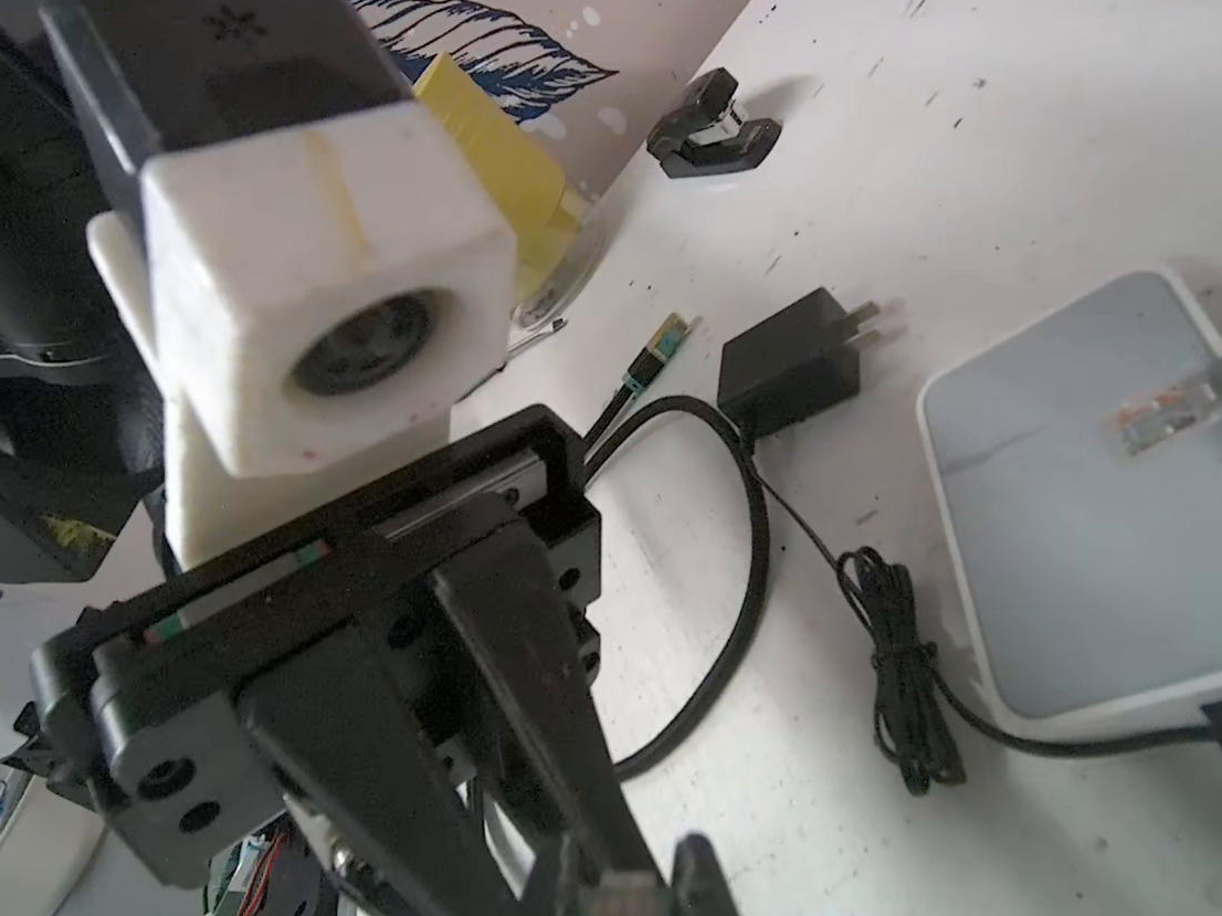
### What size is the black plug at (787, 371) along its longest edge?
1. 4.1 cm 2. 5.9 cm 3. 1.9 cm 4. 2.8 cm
2

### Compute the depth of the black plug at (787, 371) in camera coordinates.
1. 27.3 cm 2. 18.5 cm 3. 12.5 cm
1

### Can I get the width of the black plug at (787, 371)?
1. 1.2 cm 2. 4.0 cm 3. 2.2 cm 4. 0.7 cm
2

